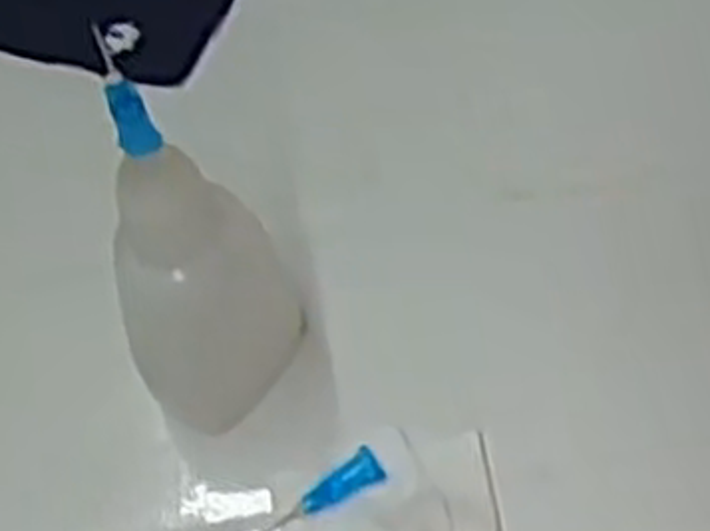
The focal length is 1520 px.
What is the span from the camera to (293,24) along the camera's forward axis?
37.0 centimetres

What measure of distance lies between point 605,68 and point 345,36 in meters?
0.063

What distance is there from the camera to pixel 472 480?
0.968 ft

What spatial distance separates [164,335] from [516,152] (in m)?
0.095

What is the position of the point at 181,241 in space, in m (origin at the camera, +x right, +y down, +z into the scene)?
(-0.031, -0.004, 0.273)

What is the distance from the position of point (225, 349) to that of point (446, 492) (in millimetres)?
51

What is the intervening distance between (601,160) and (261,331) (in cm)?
9.1

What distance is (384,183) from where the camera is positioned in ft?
1.110

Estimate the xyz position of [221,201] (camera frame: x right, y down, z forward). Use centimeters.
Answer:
(-2.4, -1.2, 28.3)

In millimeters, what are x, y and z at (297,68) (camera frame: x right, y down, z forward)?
(-13, -46, 360)

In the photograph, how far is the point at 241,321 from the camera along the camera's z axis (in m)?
0.291

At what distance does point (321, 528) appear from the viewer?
293 mm

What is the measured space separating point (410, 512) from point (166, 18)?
5.83 inches

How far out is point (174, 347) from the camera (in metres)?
0.290

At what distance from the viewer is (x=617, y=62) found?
347 millimetres

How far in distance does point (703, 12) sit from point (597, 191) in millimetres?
56

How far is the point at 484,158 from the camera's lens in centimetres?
33.8

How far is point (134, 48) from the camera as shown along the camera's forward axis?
37.0 centimetres
